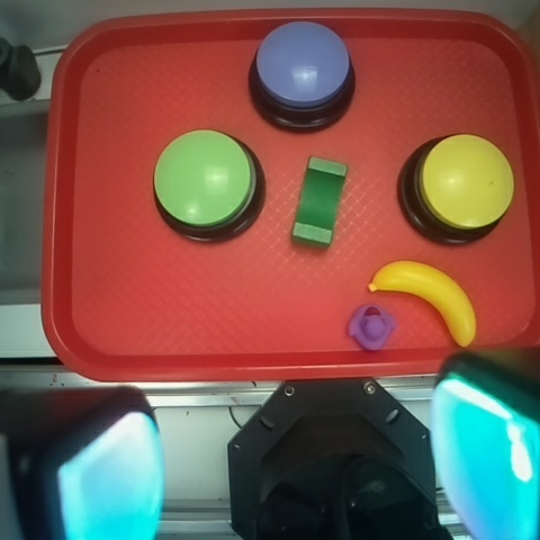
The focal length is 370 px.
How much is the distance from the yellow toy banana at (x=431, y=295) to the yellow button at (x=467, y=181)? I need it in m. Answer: Somewhere around 0.086 metres.
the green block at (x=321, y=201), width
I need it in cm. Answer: Around 2.9 centimetres, I'd say.
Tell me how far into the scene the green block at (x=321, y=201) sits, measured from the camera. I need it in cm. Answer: 28.6 centimetres.
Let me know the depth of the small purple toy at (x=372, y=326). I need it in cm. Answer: Looks like 27.0 centimetres.
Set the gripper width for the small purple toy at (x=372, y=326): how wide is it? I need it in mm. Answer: It's about 31 millimetres across.
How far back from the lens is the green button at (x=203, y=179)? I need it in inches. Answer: 10.4 inches from the camera.
